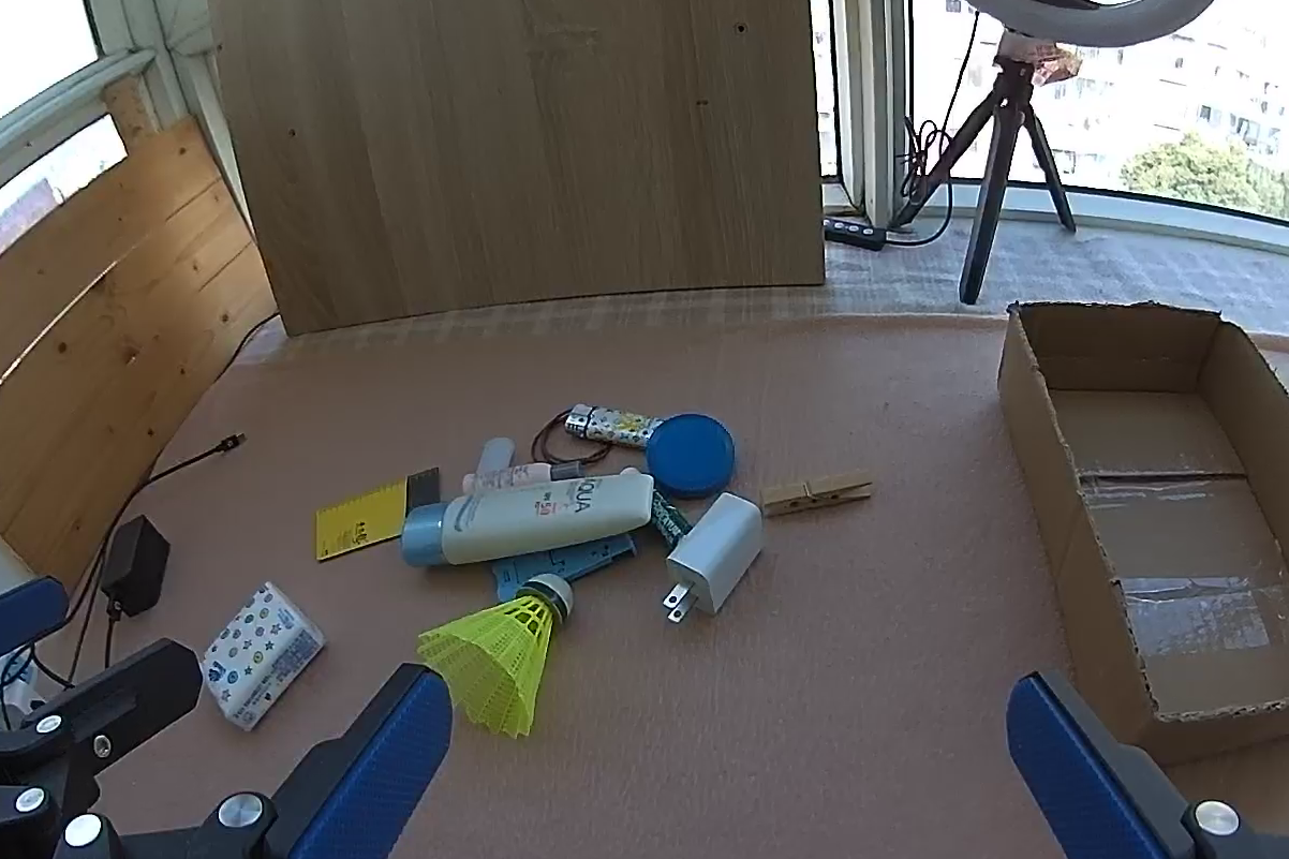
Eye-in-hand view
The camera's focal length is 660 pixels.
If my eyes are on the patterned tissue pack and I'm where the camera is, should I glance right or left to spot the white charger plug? right
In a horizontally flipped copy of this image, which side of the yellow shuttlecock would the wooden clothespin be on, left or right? left
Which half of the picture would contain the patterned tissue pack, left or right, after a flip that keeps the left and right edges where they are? left
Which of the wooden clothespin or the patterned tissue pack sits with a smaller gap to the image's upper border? the wooden clothespin
